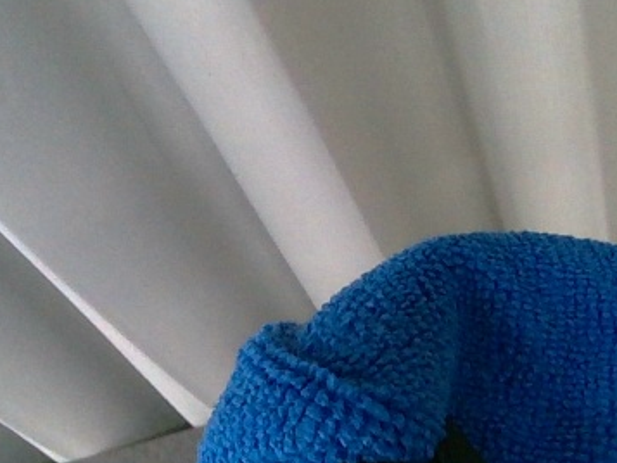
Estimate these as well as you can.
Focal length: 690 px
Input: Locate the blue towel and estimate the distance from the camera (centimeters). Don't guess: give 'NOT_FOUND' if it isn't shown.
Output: [605, 417], 10.9 cm
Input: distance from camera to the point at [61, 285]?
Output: Maybe 45.4 cm.
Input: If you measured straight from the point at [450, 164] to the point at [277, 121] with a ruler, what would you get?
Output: Close to 15.5 cm.
